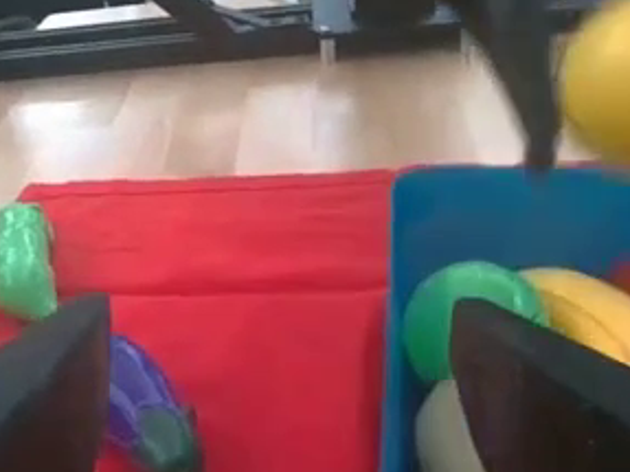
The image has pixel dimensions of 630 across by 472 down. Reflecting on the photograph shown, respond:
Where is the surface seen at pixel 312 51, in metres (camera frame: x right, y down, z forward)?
(-0.003, -0.148, 0.573)

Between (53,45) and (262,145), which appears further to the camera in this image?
(53,45)

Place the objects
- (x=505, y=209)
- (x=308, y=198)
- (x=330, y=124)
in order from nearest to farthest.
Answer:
(x=505, y=209) → (x=308, y=198) → (x=330, y=124)

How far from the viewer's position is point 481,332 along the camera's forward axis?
10.1 centimetres

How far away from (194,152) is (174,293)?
0.14 metres

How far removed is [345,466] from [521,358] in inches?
6.79

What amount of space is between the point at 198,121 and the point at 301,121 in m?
0.07

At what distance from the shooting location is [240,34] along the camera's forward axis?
1.850 ft

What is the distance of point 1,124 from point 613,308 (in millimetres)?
430

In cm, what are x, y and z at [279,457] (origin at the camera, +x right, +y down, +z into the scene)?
(-1.3, 7.9, 25.3)

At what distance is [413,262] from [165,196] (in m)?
0.17

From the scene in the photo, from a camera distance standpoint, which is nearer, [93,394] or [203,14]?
[93,394]

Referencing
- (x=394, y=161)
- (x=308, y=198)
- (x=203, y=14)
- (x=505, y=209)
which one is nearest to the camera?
(x=505, y=209)

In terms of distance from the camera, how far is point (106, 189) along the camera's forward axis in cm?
41.0

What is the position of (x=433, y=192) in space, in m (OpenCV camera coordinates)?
(0.045, -0.017, 0.284)

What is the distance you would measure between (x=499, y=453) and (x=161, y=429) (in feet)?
0.53

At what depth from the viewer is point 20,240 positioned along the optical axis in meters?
0.33

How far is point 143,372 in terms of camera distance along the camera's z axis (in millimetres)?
252

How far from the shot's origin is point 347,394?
277mm

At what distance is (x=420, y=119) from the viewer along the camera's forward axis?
46.8 cm

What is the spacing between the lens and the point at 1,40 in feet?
1.91

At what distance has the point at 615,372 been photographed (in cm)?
8.5

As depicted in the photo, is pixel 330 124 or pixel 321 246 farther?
pixel 330 124
